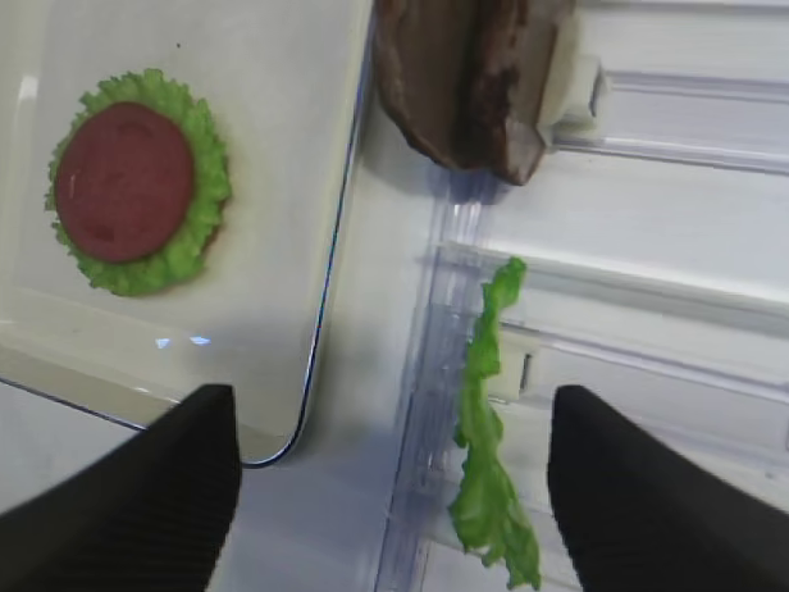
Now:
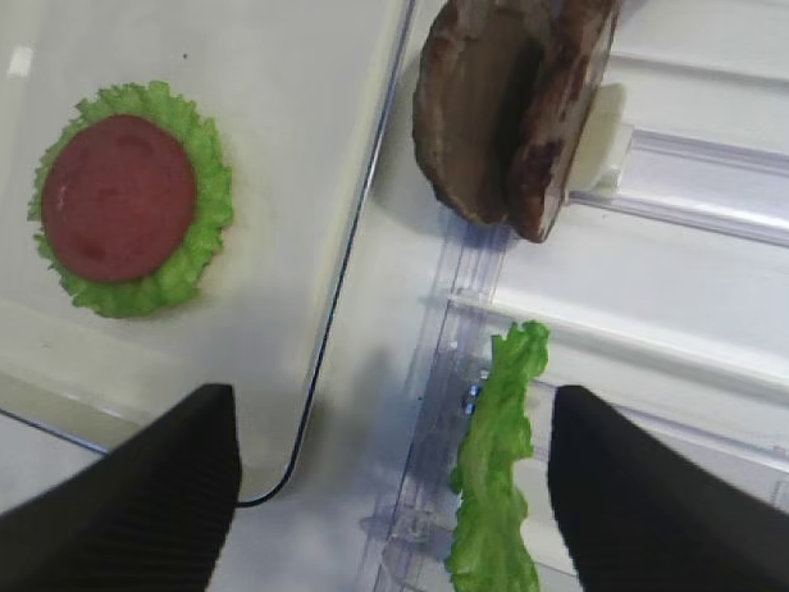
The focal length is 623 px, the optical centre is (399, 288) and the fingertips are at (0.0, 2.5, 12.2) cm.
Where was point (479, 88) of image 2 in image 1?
[437, 30]
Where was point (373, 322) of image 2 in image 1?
[373, 288]
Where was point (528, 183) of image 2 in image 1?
[487, 114]
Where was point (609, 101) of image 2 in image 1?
[568, 34]
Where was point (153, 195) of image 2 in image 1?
[154, 176]
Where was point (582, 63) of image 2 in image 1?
out of view
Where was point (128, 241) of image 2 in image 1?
[135, 221]
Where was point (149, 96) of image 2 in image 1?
[145, 83]
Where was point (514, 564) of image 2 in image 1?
[508, 506]
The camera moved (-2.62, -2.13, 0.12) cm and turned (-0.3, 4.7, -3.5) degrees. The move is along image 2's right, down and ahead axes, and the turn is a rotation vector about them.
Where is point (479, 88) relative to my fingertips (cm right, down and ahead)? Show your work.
Same point in image 1: (437, 30)
Lens distortion: small
Without the rotation = (437, 30) rotated by (0.3, -4.7, 3.5) degrees = (402, 28)
Disparity in x = 402 - 479 = -77 px
Pixels from centre = 402 - 399 = 3 px
Depth = (focal length * move right - pixels from centre * move ahead) / disparity = (623 * (-2.62) - 3 * 0.12) / (-77) = (-1632.26 - 0.36) / (-77) = -1632.62 / (-77) = 21.2 cm
Right of the camera = (x - centre x) * depth / focal length = (479 - 399) * 21.2 / 623 = 2.7 cm
Down from the camera = (y - centre y) * depth / focal length = (88 - 288) * 21.2 / 623 = -6.8 cm
From the fingertips = (right, down, depth) - fingertips = (2.7, -6.8, 21.2) - (0.0, 2.5, 12.2) = (2.7, -9.3, 9.0) cm
Between the fingers? no
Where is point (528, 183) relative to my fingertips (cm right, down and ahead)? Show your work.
Same point in image 1: (487, 114)
Lens distortion: small
Without the rotation = (487, 114) rotated by (0.3, -4.7, 3.5) degrees = (446, 116)
Disparity in x = 446 - 528 = -82 px
Pixels from centre = 446 - 399 = 47 px
Depth = (focal length * move right - pixels from centre * move ahead) / disparity = (623 * (-2.62) - 47 * 0.12) / (-82) = (-1632.26 - 5.64) / (-82) = -1637.9 / (-82) = 20.0 cm
Right of the camera = (x - centre x) * depth / focal length = (528 - 399) * 20.0 / 623 = 4.1 cm
Down from the camera = (y - centre y) * depth / focal length = (183 - 288) * 20.0 / 623 = -3.4 cm
From the fingertips = (right, down, depth) - fingertips = (4.1, -3.4, 20.0) - (0.0, 2.5, 12.2) = (4.1, -5.9, 7.8) cm
Between the fingers? no
